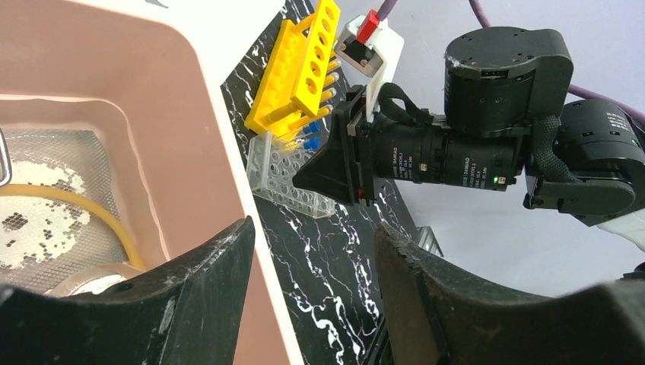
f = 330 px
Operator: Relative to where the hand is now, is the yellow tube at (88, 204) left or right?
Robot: Left
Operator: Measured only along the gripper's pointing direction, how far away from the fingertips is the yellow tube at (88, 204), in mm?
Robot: 67 mm
